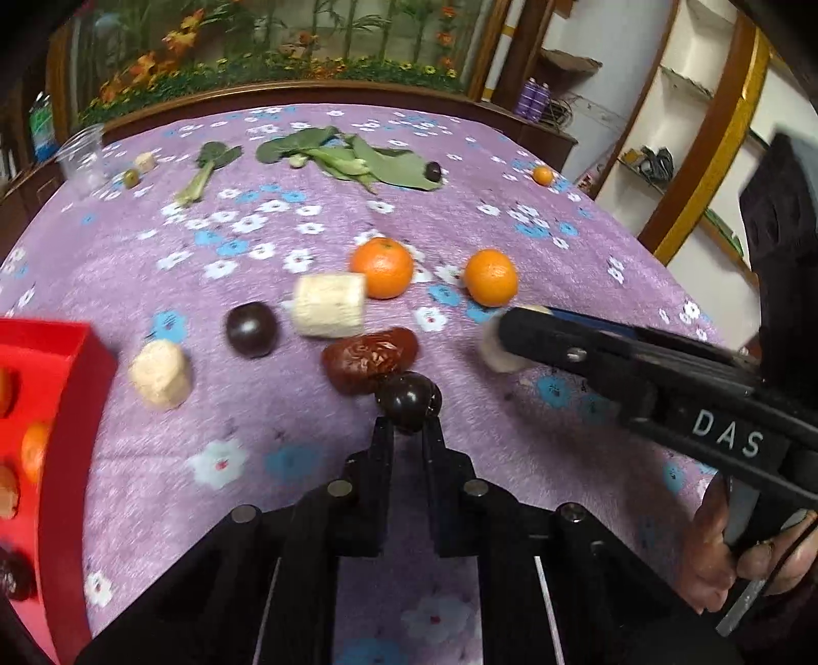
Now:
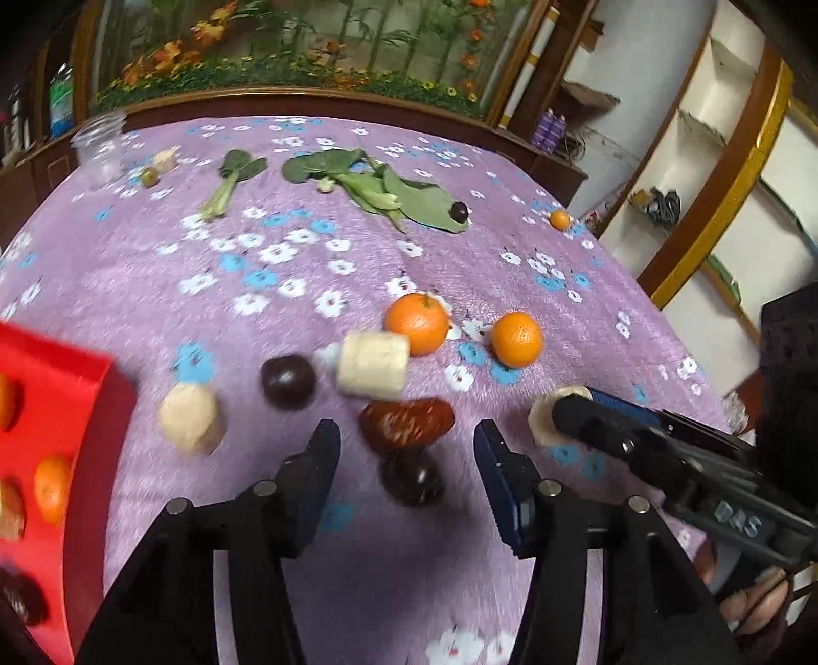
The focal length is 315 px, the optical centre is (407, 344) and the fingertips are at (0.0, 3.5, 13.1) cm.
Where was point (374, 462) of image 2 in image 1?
[337, 401]
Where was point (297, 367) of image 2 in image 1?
[257, 314]
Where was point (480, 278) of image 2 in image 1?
[455, 228]
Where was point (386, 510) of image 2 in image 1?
[349, 450]
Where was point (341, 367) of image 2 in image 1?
[297, 308]
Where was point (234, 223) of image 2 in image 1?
[210, 205]
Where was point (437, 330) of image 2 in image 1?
[401, 270]
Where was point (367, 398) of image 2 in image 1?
[329, 338]
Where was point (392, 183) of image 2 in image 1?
[362, 151]
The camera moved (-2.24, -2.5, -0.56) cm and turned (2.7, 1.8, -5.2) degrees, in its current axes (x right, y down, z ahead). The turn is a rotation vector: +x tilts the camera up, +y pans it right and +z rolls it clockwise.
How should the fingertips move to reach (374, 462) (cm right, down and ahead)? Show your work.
Same point in image 1: (337, 401)
Lens distortion: small
Corrected for the turn = (337, 401) rotated by (-2.7, -1.8, 5.2) degrees = (320, 410)
Disparity in x = 320 − 374 = -54 px
Pixels from centre = 320 − 407 = -87 px
Depth = (focal length × move right − pixels from centre × move ahead) / disparity = (315 × (-2.24) − (-87) × (-0.56)) / (-54) = (-705.6 − 48.72) / (-54) = -754.32 / (-54) = 14.0 cm
Right of the camera ≈ -1.6 cm
Down from the camera ≈ 5.5 cm
From the fingertips = (right, down, depth) − fingertips = (-1.6, 5.5, 14.0) − (0.0, 3.5, 13.1) = (-1.6, 2.0, 0.9) cm
Between the fingers? no
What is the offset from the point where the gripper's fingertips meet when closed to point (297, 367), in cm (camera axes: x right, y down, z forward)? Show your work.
Same point in image 1: (257, 314)
Lens distortion: too large to triangulate
Depth ≈ 13.7 cm
Right of the camera ≈ -5.0 cm
Down from the camera ≈ 1.0 cm
From the fingertips = (right, down, depth) − fingertips = (-5.0, 1.0, 13.7) − (0.0, 3.5, 13.1) = (-5.0, -2.5, 0.6) cm
Between the fingers? no
